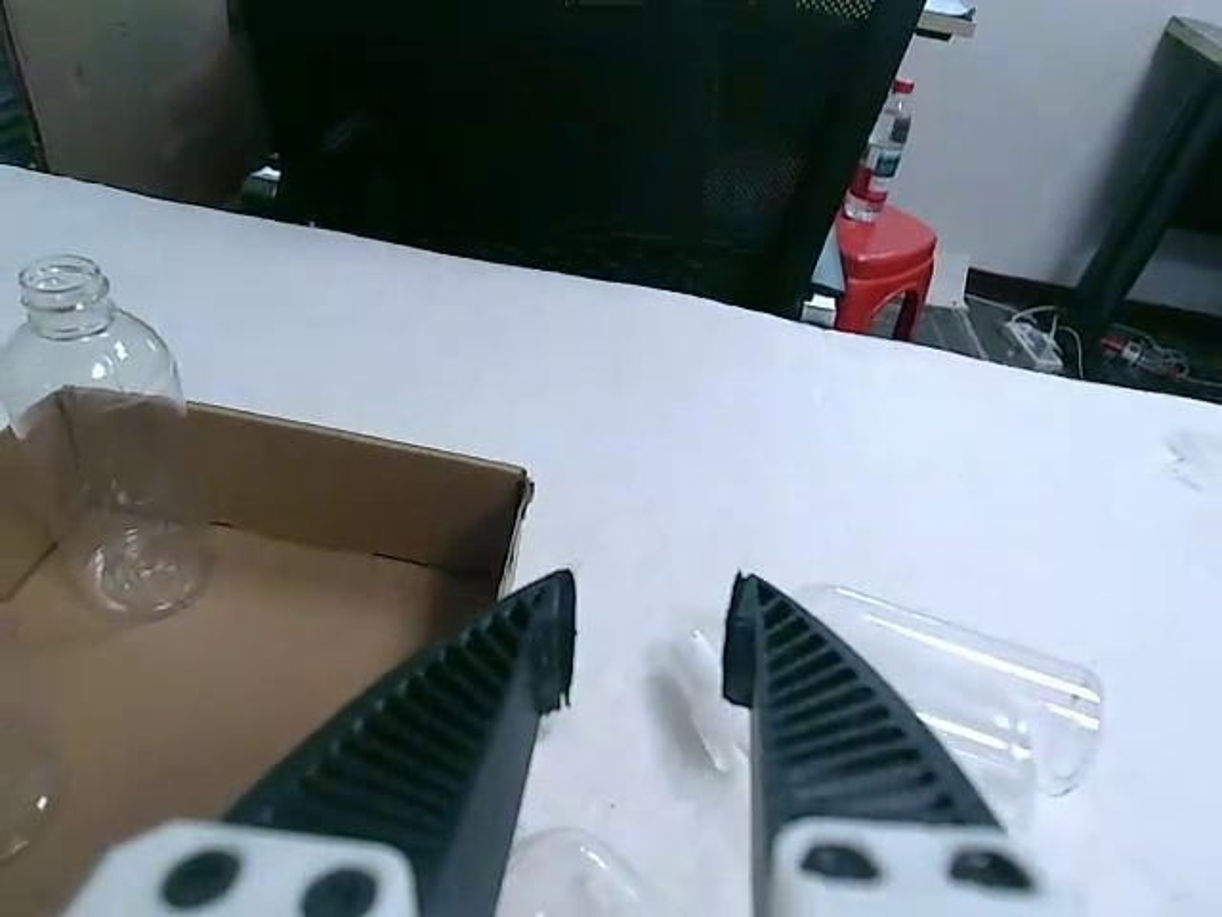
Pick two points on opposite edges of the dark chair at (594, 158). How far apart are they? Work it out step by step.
Actual size ≈ 38.8 cm
Edges: (279, 158), (858, 158)
Apparent size = 858 − 279 = 579 px
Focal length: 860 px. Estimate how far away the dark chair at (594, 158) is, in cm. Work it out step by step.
Distance = focal length × actual size / apparent size = 860 × 38.8 / 579 = 57.6 cm
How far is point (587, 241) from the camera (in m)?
0.616
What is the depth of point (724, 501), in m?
0.353
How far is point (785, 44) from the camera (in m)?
0.512
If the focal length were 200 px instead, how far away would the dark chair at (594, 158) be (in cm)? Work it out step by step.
Distance = focal length × actual size / apparent size = 200 × 38.8 / 579 = 13.4 cm
